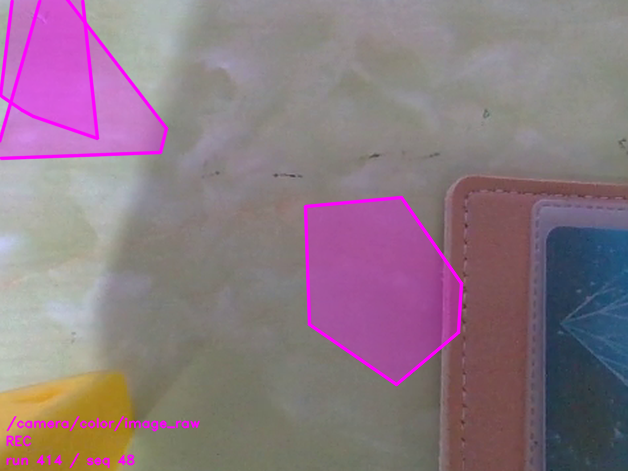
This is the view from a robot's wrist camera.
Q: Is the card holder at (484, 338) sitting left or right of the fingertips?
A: right
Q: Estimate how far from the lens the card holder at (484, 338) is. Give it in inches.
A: 3.9 inches
